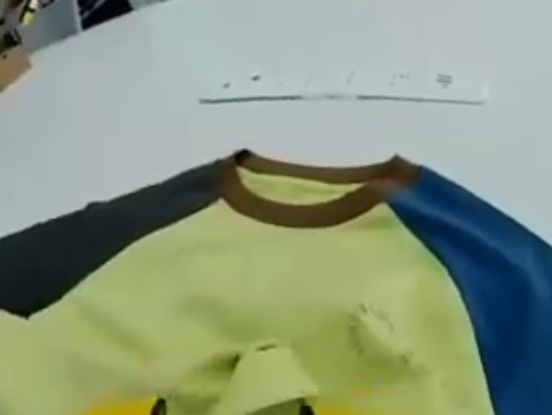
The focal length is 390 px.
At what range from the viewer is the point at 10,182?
431 mm

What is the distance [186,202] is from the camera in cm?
29.3

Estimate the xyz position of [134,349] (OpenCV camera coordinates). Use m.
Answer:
(-0.076, 0.079, 0.193)

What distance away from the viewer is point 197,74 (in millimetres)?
475

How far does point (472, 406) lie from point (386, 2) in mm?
547

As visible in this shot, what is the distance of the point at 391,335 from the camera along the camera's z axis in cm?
16.2

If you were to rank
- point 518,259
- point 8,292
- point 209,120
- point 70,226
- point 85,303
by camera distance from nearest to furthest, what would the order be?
point 518,259, point 85,303, point 8,292, point 70,226, point 209,120

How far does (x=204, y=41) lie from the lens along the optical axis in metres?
0.569

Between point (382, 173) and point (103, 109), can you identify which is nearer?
point (382, 173)

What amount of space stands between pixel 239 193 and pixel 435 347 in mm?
175

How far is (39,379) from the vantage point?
0.595 feet

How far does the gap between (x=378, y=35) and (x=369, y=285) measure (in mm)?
348

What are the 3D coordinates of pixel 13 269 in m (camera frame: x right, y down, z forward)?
(-0.238, 0.056, 0.294)

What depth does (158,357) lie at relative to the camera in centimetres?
18.6

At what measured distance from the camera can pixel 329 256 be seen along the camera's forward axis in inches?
8.57

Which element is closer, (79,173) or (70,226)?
(70,226)

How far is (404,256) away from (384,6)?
1.442 ft

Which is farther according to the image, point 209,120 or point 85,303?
point 209,120

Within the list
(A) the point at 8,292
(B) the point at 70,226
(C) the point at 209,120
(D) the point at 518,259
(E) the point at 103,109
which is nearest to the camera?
(D) the point at 518,259

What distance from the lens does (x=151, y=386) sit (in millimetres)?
169

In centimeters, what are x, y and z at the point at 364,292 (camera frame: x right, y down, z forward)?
(4.5, 4.2, 18.9)

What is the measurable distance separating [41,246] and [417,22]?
19.52 inches

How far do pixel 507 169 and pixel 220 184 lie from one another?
0.700 ft
